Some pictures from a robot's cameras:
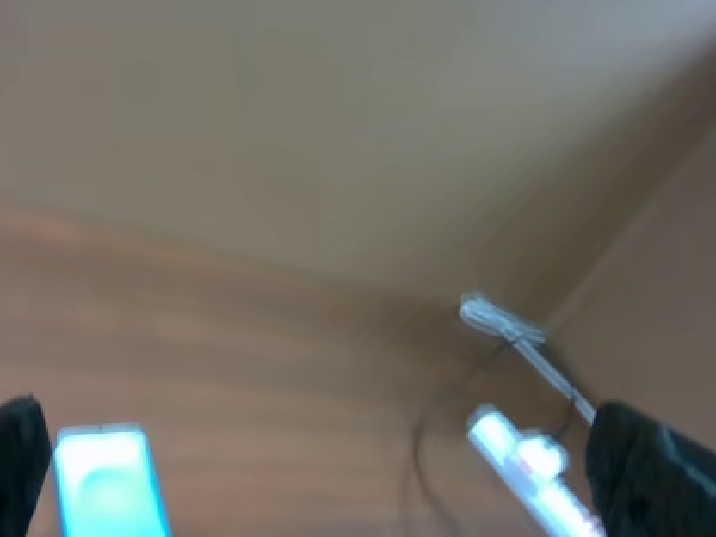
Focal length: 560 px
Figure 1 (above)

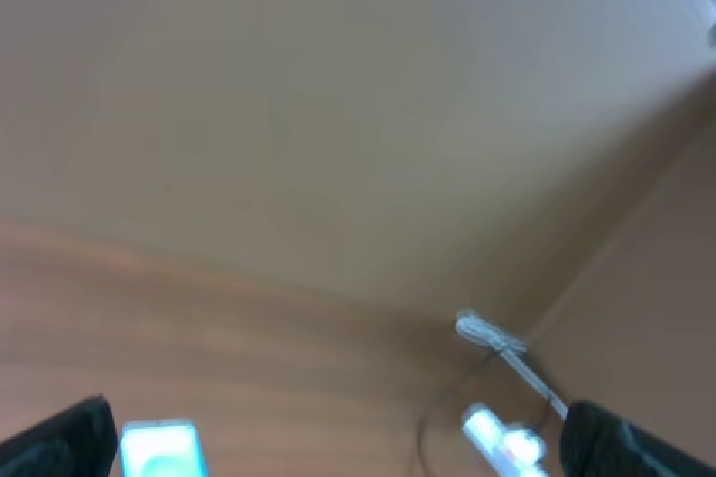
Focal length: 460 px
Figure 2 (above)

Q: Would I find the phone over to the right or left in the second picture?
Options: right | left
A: left
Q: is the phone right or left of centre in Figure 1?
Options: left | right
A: left
